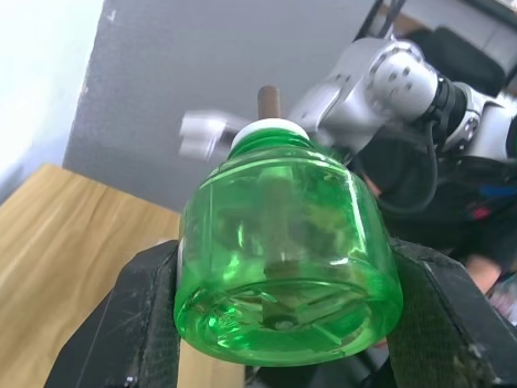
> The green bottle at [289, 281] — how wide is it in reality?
Close to 3.8 centimeters.
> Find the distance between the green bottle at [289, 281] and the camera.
Looks like 6.9 centimeters.
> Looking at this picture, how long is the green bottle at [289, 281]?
About 5.6 centimeters.
